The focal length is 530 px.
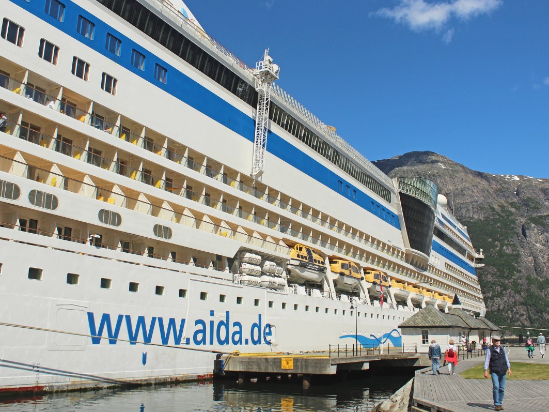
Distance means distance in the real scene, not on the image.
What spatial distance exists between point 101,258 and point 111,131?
20.6 feet

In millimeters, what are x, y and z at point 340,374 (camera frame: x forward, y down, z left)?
(29528, 9348, -3656)

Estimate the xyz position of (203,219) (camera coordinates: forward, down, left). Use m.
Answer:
(27.76, 0.70, 3.71)

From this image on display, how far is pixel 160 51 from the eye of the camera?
88.3 ft

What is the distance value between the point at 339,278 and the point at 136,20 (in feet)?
77.0

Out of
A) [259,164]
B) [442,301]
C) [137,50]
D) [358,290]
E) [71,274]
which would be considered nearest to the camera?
[71,274]

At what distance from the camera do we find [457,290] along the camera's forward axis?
75.9 meters

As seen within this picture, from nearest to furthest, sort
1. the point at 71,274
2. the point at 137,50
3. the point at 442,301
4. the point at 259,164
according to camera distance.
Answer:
1. the point at 71,274
2. the point at 137,50
3. the point at 259,164
4. the point at 442,301

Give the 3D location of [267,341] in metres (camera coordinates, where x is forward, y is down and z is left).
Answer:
(28.50, 7.28, 0.39)

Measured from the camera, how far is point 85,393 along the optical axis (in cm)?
1844

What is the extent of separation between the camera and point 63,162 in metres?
20.4

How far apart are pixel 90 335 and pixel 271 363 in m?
8.60

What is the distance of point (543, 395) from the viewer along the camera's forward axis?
14592 millimetres

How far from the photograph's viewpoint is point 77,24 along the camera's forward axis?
22.5m

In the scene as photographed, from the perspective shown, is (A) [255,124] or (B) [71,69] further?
(A) [255,124]

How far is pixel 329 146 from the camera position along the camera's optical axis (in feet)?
143

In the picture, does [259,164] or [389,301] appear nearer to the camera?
[259,164]

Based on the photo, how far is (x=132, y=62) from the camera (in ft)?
82.7

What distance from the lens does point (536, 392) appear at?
598 inches

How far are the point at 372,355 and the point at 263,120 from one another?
15.7m

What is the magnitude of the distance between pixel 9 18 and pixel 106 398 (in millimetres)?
14236

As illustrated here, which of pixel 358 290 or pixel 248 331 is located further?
pixel 358 290

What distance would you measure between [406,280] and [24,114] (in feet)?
142
